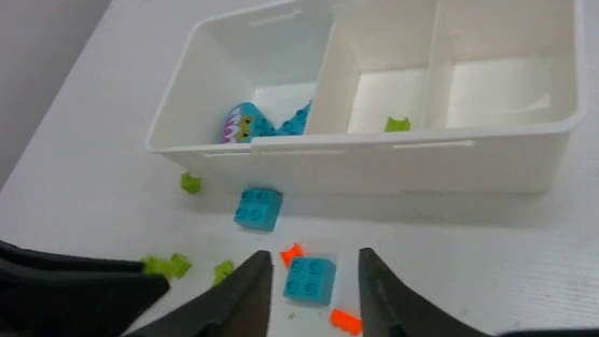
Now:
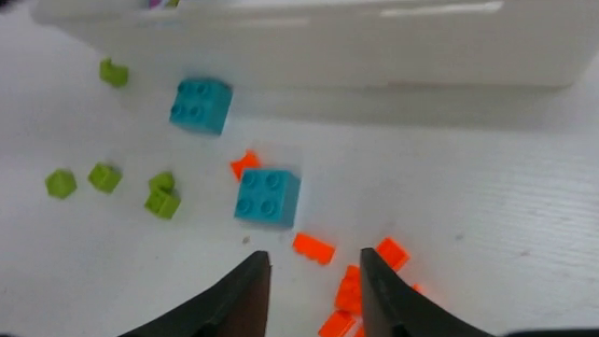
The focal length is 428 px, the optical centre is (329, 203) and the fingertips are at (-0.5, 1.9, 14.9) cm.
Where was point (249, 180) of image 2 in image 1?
[296, 266]
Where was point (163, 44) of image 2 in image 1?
[235, 165]
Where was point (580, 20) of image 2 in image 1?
[531, 151]
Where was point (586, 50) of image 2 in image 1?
[545, 168]
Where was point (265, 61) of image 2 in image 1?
[310, 177]
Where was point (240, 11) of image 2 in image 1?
[293, 145]
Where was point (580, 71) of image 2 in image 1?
[548, 182]
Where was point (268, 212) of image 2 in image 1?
[310, 291]
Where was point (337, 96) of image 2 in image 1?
[365, 201]
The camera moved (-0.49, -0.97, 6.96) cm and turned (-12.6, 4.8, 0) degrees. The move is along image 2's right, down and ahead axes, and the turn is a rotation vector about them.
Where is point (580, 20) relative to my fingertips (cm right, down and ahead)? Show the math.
In image 1: (531, 151)
Lens distortion: small
With the camera's turn undone = (531, 151) rotated by (12.6, -4.8, 0) degrees = (498, 55)
Shift in x = 498 - 580 = -82 px
Pixels from centre = 498 - 329 = 169 px
Depth = (focal length * move right - pixels from centre * move ahead) / shift = (428 * (-0.49) - 169 * 6.96) / (-82) = (-209.72 - 1176.24) / (-82) = -1385.96 / (-82) = 16.9 cm
Right of the camera: about 10.0 cm
Down from the camera: about -7.4 cm
From the fingertips = (right, down, depth) - fingertips = (10.0, -7.4, 16.9) - (-0.5, 1.9, 14.9) = (10.5, -9.3, 2.0) cm
Between the fingers? no
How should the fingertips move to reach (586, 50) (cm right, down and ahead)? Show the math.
In image 1: (545, 168)
Lens distortion: small
With the camera's turn undone = (545, 168) rotated by (12.6, -4.8, 0) degrees = (510, 73)
Shift in x = 510 - 586 = -76 px
Pixels from centre = 510 - 329 = 181 px
Depth = (focal length * move right - pixels from centre * move ahead) / shift = (428 * (-0.49) - 181 * 6.96) / (-76) = (-209.72 - 1259.76) / (-76) = -1469.48 / (-76) = 19.3 cm
Right of the camera: about 11.8 cm
Down from the camera: about -7.0 cm
From the fingertips = (right, down, depth) - fingertips = (11.8, -7.0, 19.3) - (-0.5, 1.9, 14.9) = (12.3, -8.9, 4.4) cm
Between the fingers? no
